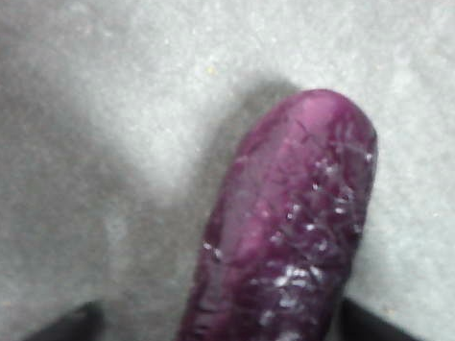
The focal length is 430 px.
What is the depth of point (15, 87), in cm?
14.3
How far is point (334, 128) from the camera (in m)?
0.110
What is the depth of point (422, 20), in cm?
15.3
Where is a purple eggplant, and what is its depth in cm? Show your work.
Location: (283, 231)
Edge pixels: (199, 260), (336, 302)
Size in the image = sqrt((336 - 199)**2 + (302 - 260)**2) = 143 px
Physical size ~ 3.8 cm
Distance = focal length * physical size / size in the image = 430 * 3.8 / 143 = 11.4 cm
